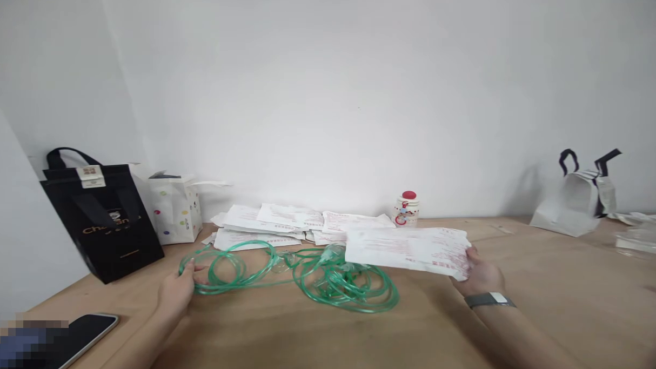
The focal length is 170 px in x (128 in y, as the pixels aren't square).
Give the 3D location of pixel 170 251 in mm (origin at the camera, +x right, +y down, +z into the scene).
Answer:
(-441, 251, 419)

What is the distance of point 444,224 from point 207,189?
92.4cm

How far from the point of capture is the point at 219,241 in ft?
1.465

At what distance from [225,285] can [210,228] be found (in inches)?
12.74

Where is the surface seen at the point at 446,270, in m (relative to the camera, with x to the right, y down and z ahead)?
(0.193, 0.189, 0.325)

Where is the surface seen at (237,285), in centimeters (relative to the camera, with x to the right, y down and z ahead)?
(-18.8, 27.7, 33.4)

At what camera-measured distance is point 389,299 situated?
1.165ft

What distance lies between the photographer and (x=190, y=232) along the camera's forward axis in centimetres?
45.4

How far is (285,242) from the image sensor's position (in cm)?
49.7

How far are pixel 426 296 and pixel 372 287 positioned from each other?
0.097m

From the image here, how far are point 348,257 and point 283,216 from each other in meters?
0.257

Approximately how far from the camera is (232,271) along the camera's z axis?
1.253 feet

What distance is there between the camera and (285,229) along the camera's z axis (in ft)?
1.578

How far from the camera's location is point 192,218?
0.455 m

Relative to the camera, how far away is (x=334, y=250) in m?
0.392

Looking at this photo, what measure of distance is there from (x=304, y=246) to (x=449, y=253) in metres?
0.330

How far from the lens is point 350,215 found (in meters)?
0.677

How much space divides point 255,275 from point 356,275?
0.750 ft
